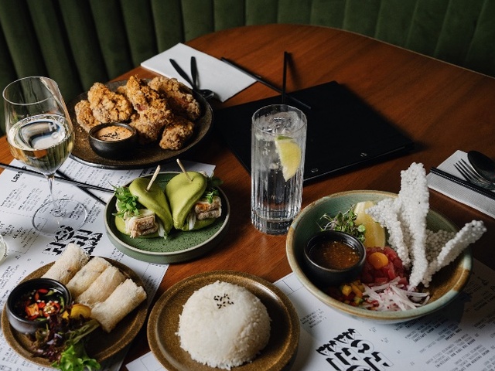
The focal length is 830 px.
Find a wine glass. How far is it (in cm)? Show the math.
Location: (42, 144)
Edges: (28, 76), (62, 228)
Apparent size = √((62 - 28)² + (228 - 76)²) = 156 px
Real size ≈ 19.1 cm
Depth = focal length · real size / apparent size = 830 · 19.1 / 156 = 101.6 cm
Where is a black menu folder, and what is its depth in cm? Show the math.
Location: (326, 131)
Edges: (213, 124), (412, 141)
Apparent size = √((412 - 213)² + (141 - 124)²) = 200 px
Real size ≈ 28.0 cm
Depth = focal length · real size / apparent size = 830 · 28.0 / 200 = 116.2 cm
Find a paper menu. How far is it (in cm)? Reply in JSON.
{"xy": [20, 262], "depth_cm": 101.1}
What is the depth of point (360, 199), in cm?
98.9
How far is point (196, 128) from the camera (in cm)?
117.1
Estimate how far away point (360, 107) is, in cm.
120.4
